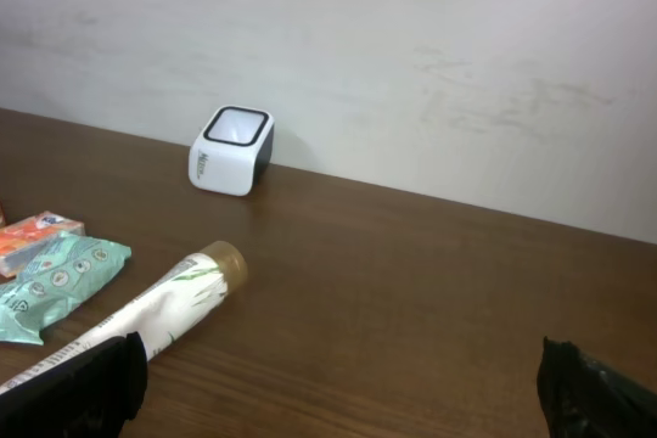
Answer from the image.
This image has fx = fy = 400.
1. Under 10 cm from my fingertips to the white tube?
nope
2. For alignment with the pale green packet, would you move the gripper left or right?
left
3. If we only count the gripper's forward direction, how far is the pale green packet from the fingertips?
~11.9 cm
